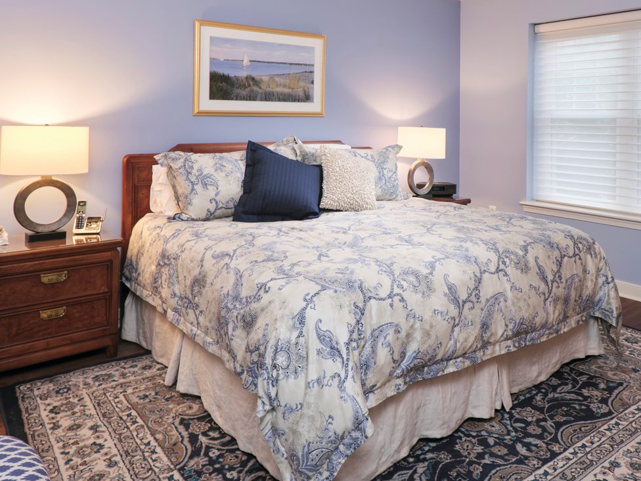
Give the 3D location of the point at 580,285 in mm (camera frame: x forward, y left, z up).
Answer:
(2774, -1305, -226)

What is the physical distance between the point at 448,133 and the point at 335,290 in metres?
3.63

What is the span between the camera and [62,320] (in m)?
3.15

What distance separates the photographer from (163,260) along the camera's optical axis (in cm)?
299

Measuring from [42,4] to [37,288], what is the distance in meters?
1.58

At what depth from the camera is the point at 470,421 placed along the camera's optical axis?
250cm

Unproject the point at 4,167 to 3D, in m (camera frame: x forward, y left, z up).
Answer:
(2.97, 1.55, 0.37)

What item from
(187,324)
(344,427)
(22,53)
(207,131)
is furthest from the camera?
(207,131)

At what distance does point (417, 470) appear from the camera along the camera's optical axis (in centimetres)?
218

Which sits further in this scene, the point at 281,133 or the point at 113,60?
the point at 281,133

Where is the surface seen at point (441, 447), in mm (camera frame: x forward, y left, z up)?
(2315, -487, -823)

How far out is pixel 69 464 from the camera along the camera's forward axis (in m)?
2.31

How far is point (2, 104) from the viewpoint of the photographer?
3.23 meters

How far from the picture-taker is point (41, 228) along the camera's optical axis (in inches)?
126

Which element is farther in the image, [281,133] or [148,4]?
[281,133]

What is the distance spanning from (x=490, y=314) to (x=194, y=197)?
1.79 meters

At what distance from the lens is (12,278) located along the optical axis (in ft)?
9.72

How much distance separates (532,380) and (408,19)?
328 centimetres

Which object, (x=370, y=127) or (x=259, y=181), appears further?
(x=370, y=127)

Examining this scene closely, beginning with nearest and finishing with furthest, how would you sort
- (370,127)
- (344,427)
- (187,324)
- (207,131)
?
(344,427), (187,324), (207,131), (370,127)

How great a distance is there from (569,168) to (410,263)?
2.95 meters

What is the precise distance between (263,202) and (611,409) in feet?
6.73

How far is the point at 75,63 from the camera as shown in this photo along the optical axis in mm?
3394
